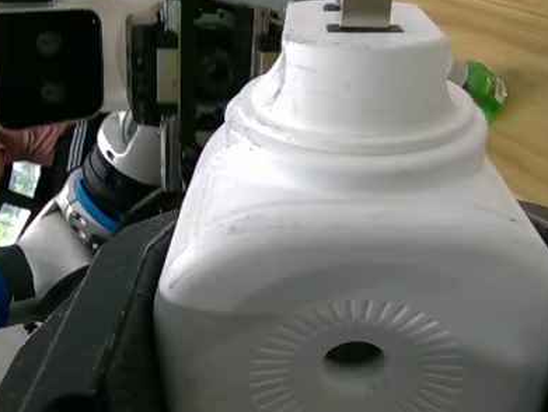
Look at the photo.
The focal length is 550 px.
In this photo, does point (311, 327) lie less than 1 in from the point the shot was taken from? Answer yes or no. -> no
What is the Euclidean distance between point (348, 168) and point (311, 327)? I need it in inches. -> 0.8 in
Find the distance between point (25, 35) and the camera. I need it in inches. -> 7.1 in
